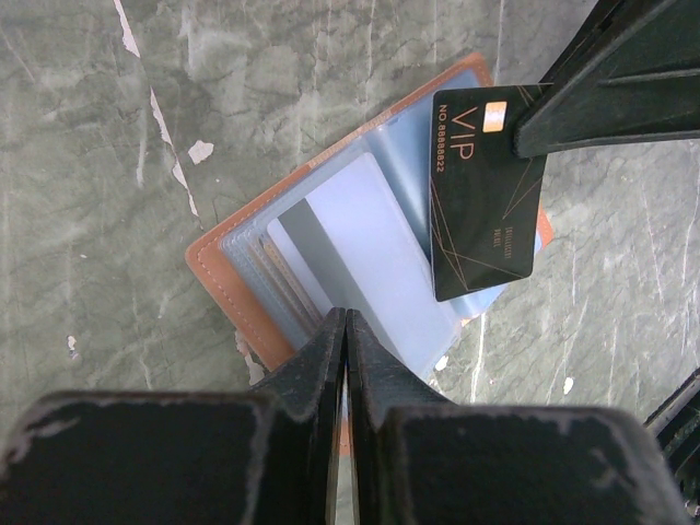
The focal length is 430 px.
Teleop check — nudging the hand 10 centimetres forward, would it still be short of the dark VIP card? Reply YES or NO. NO
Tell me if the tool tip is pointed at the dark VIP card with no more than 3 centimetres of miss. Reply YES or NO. NO
